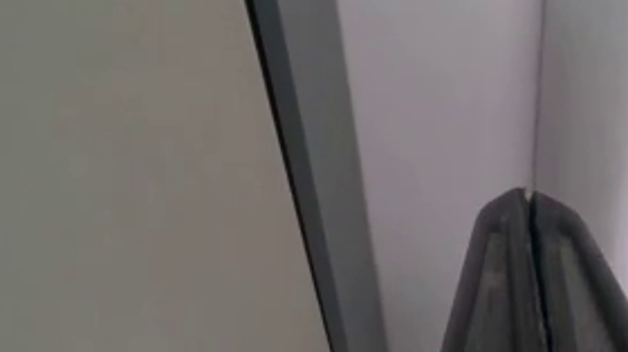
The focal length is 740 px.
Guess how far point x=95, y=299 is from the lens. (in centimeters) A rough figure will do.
44 cm.
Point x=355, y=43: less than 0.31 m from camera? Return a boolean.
False
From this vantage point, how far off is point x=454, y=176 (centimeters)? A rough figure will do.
72 cm.
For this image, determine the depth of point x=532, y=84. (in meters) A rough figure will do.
0.65 m.
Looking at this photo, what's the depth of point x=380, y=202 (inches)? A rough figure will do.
30 in.
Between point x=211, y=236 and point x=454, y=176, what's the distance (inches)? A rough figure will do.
15 in.
